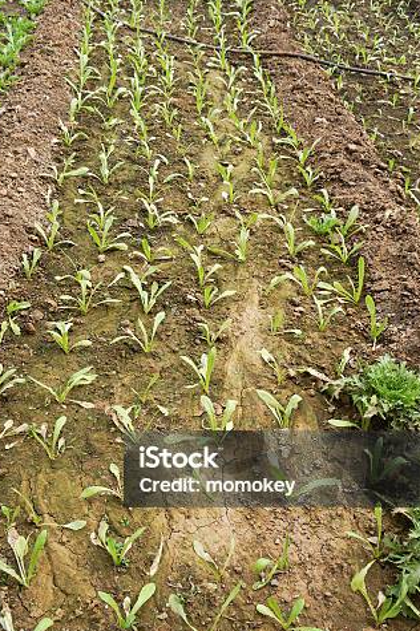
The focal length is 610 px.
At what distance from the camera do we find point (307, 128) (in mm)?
6222

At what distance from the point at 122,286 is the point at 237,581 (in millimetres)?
2256

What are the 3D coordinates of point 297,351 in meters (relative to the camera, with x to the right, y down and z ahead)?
(0.55, 0.23, 3.90)

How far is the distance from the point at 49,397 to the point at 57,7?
269 inches

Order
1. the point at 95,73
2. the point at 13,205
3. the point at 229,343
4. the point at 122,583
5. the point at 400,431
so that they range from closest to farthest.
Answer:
the point at 122,583 → the point at 400,431 → the point at 229,343 → the point at 13,205 → the point at 95,73

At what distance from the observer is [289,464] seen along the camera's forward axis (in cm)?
323

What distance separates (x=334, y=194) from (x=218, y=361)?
89.9 inches

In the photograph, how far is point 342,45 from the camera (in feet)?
27.2

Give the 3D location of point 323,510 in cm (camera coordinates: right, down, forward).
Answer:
(57, 98, 304)

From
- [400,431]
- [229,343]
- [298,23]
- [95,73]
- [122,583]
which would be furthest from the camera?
[298,23]

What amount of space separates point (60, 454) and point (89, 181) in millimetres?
2897

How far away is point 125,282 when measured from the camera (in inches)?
171

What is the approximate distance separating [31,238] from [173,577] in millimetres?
2881

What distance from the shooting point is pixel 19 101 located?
6118 millimetres

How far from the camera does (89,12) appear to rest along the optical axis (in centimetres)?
826

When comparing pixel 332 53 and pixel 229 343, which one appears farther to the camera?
pixel 332 53

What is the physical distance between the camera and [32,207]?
489 centimetres

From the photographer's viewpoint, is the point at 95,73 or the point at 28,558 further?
the point at 95,73

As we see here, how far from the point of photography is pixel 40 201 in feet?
16.4

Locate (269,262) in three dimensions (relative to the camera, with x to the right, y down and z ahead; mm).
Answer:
(443, -399, 4612)

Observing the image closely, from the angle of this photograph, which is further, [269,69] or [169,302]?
[269,69]

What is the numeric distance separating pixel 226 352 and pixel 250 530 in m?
1.23

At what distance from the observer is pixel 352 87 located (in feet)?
23.8
